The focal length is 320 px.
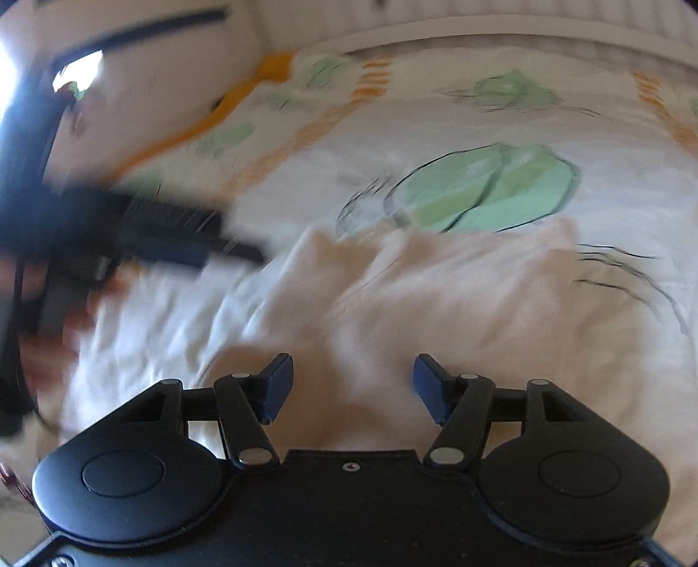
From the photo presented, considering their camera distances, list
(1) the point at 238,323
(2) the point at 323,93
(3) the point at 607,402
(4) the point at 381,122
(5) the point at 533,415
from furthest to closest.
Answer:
(2) the point at 323,93 → (4) the point at 381,122 → (1) the point at 238,323 → (3) the point at 607,402 → (5) the point at 533,415

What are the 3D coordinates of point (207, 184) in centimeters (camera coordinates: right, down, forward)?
(-30.0, -21.0, 60.2)

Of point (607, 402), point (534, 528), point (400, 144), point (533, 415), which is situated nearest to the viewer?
point (534, 528)

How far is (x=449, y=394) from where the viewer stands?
10.1 cm

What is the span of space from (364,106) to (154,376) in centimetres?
80.9

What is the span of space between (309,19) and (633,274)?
1354mm

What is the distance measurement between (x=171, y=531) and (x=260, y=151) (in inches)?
30.03

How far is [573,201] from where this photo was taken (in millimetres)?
284

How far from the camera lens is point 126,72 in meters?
0.670

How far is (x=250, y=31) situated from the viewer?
3.301 ft

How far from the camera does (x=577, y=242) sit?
0.796 feet

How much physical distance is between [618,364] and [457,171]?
34.4cm

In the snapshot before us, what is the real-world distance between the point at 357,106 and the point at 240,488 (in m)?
0.919

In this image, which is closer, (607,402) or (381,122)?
(607,402)

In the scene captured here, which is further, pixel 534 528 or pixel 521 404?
pixel 521 404

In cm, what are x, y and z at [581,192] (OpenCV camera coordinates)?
(25.8, -10.6, 29.1)

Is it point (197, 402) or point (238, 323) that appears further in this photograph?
point (238, 323)

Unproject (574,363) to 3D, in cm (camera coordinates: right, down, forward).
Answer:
(11.9, 4.2, 14.2)

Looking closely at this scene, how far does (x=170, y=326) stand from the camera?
0.982 ft

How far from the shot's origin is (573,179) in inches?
12.33

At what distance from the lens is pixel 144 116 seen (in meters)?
0.765

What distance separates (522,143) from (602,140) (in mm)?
159

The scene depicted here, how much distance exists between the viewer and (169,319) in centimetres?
30.8
